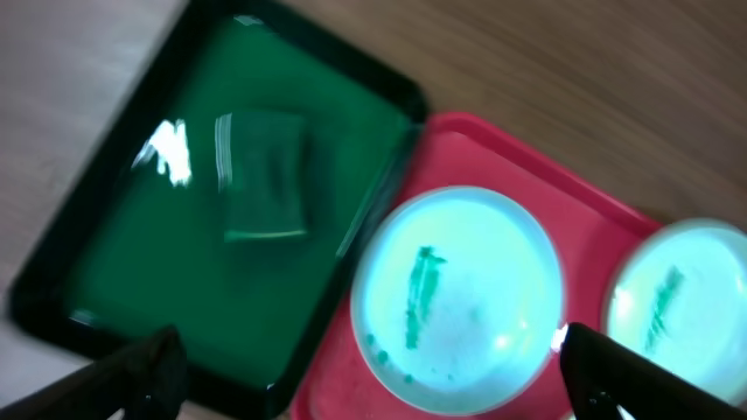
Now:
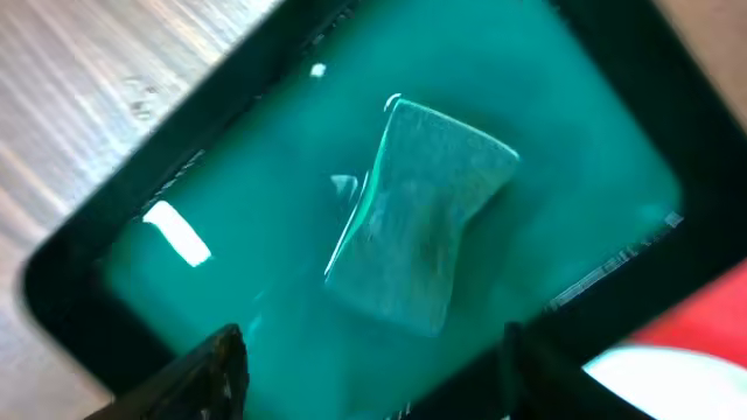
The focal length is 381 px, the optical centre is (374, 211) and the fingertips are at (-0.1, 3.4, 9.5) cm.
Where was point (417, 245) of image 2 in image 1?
[268, 184]
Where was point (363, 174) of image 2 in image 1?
[222, 169]
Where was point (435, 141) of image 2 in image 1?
[252, 126]
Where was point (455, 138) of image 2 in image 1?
[262, 120]
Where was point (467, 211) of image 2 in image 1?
[288, 156]
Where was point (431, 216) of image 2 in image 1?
[268, 164]
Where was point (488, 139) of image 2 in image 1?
[280, 113]
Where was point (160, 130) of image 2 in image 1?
[75, 190]
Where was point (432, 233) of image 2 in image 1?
[273, 173]
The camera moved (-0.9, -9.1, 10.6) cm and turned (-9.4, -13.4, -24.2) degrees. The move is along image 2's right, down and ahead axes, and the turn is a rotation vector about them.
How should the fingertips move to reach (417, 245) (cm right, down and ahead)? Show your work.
Match in image 1: (268, 184)
Lens distortion: small
Corrected for the turn = (268, 184) rotated by (9.4, 13.4, 24.2) degrees = (389, 100)
Parallax in y = 100 - 245 = -145 px
Pixels from centre = 100 - 211 = -111 px
Depth = (focal length × move down - pixels from centre × move ahead) / parallax = (381 × (-9.1) - (-111) × 10.6) / (-145) = (-3467.1 - (-1176.6)) / (-145) = -2290.5 / (-145) = 15.8 cm
Right of the camera = (x - centre x) × depth / focal length = (417 - 374) × 15.8 / 381 = 1.8 cm
Down from the camera = (y - centre y) × depth / focal length = (245 - 211) × 15.8 / 381 = 1.4 cm
Offset = (right, down, depth) - fingertips = (1.8, 1.4, 15.8) - (-0.1, 3.4, 9.5) = (1.9, -2.0, 6.3) cm
Is that point where the fingertips would close? no
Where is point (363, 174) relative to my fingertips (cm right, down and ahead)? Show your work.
Match in image 1: (222, 169)
Lens distortion: small
Corrected for the turn = (222, 169) rotated by (9.4, 13.4, 24.2) degrees = (354, 69)
Parallax in y = 69 - 174 = -105 px
Pixels from centre = 69 - 211 = -142 px
Depth = (focal length × move down - pixels from centre × move ahead) / parallax = (381 × (-9.1) - (-142) × 10.6) / (-105) = (-3467.1 - (-1505.2)) / (-105) = -1961.9 / (-105) = 18.7 cm
Right of the camera = (x - centre x) × depth / focal length = (363 - 374) × 18.7 / 381 = -0.5 cm
Down from the camera = (y - centre y) × depth / focal length = (174 - 211) × 18.7 / 381 = -1.8 cm
Offset = (right, down, depth) - fingertips = (-0.5, -1.8, 18.7) - (-0.1, 3.4, 9.5) = (-0.4, -5.2, 9.2) cm
Is that point where the fingertips would close? no
